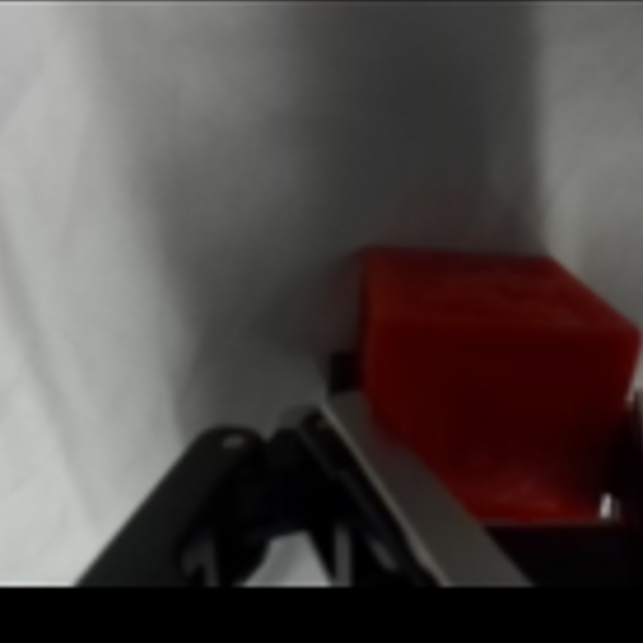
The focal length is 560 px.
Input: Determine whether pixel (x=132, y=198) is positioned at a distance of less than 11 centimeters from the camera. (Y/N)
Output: N
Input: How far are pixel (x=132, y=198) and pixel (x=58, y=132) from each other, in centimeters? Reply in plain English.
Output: They're about 2.4 centimeters apart.
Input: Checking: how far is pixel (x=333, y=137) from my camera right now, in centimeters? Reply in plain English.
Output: It's 14.5 centimeters away.
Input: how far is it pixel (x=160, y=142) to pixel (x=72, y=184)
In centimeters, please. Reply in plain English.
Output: roughly 2.7 centimeters
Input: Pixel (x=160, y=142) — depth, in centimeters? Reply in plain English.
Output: 14.6 centimeters, roughly.
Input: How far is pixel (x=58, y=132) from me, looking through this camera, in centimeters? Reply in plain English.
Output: Around 14.6 centimeters.
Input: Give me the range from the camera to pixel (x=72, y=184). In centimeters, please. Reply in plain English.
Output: 15.1 centimeters or so.
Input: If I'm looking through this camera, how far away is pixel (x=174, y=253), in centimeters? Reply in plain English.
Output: Approximately 15.7 centimeters.
